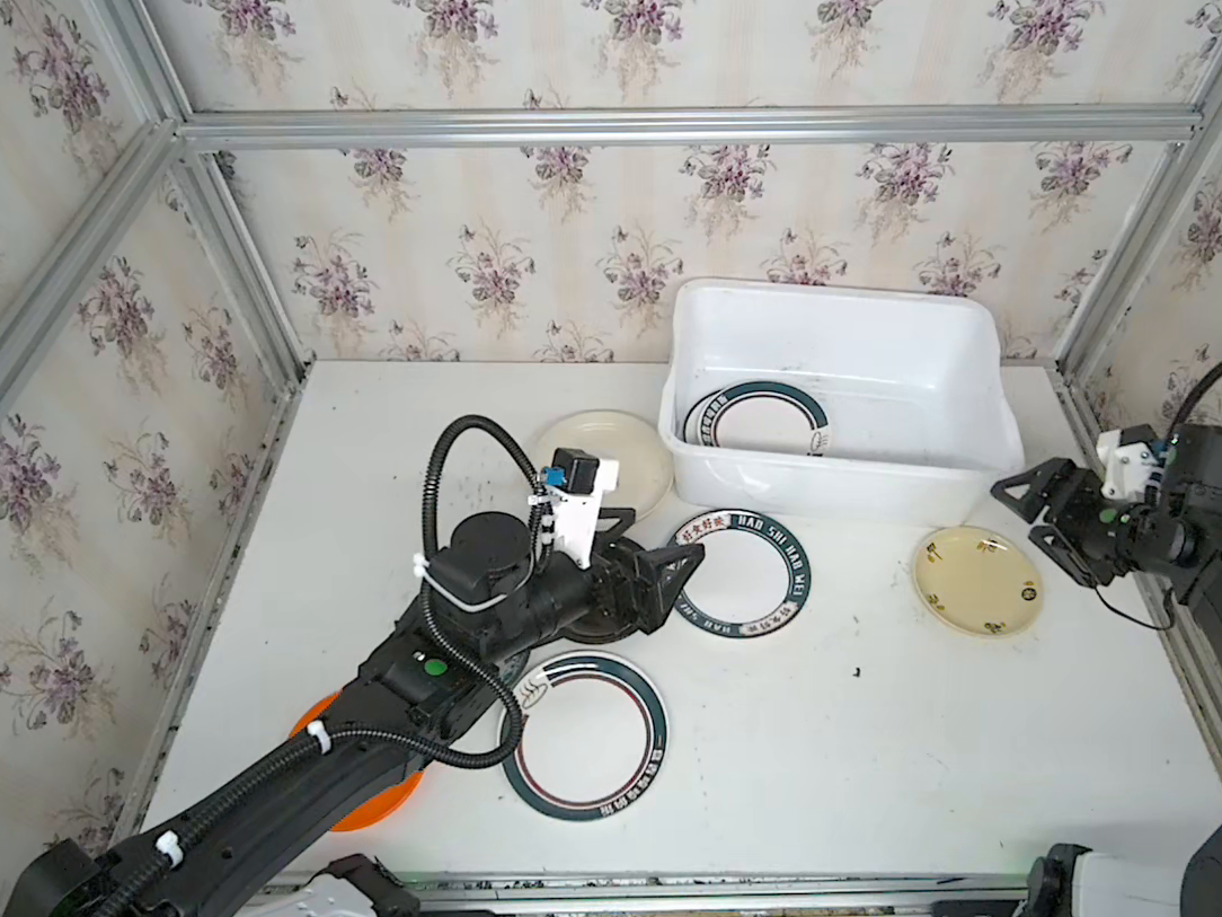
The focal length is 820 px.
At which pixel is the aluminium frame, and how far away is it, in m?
(1188, 125), 0.988 m
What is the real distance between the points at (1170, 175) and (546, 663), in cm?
96.8
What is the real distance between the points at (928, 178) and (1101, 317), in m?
0.36
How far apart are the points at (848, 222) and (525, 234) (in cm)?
44.4
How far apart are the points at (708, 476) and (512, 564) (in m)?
0.53
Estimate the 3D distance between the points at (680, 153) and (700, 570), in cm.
53.3
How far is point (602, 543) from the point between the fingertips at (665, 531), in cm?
6.4
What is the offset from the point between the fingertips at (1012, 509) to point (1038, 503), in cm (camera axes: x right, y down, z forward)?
-1.3, -1.2, -8.6
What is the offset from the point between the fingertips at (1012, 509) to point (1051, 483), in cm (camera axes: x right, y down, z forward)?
-0.4, -3.1, -9.1
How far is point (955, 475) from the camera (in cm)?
96.1
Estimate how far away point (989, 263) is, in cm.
117.9
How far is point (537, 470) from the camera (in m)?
0.64
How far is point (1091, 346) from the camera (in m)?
1.24
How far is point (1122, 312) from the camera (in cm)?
118.7
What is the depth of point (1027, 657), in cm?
94.7
